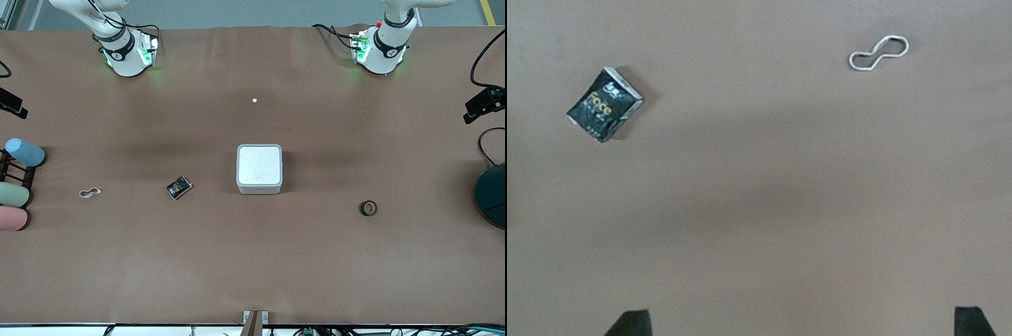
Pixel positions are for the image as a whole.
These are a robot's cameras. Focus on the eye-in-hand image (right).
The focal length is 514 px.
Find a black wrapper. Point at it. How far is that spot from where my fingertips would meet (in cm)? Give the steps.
Where the fingertips would meet: at (804, 316), depth: about 16.4 cm
Black wrapper: at (605, 103), depth: about 57.7 cm
Ahead = object depth - fingertip depth = 57.7 - 16.4 = 41.3 cm
Right of the fingertips: about -25.2 cm
Down from the fingertips: about -9.0 cm
Distance = sqrt(ahead^2 + right^2 + down^2) = sqrt(41.3^2 + (-25.2)^2 + (-9.0)^2) = 49.2 cm
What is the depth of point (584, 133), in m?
0.613
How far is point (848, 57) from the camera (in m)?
0.589
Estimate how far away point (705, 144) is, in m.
0.613
